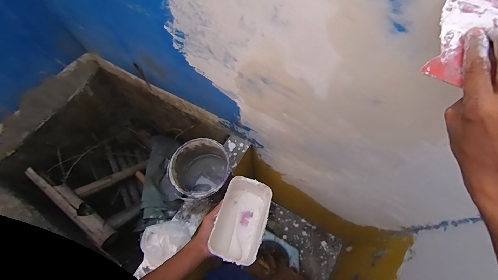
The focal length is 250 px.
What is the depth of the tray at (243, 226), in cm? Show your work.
Endpoints: (254, 179), (227, 262)
True size ≈ 21.3 cm
Size in the image = √((254 - 227)² + (262 - 179)²) = 87 px
Distance from the camera = focal length · true size / size in the image = 250 · 21.3 / 87 = 61.2 cm
